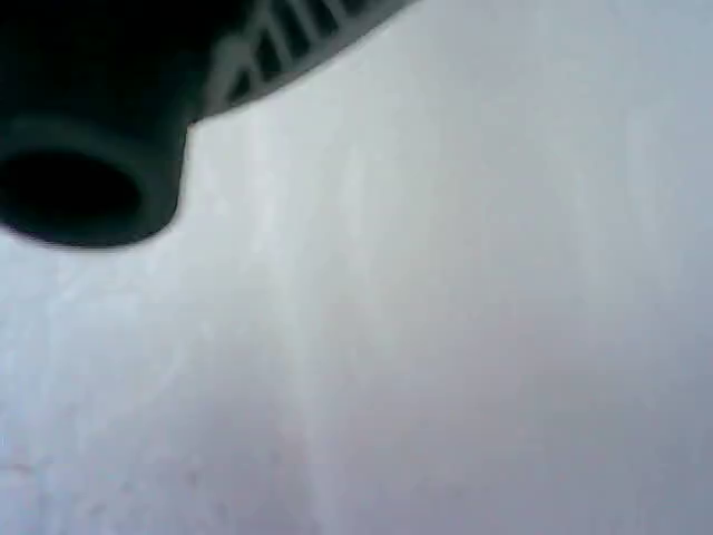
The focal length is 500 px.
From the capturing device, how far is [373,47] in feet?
0.678

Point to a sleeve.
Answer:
(85, 166)
